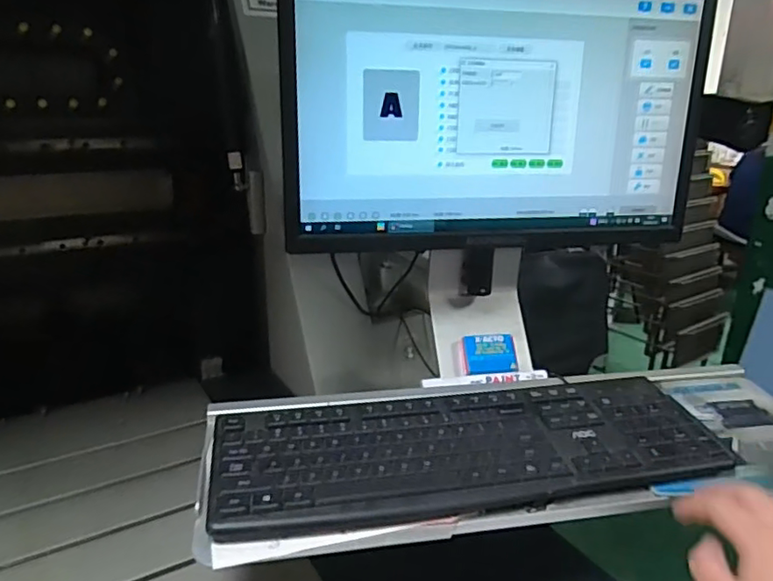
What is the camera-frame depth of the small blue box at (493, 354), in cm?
65.4
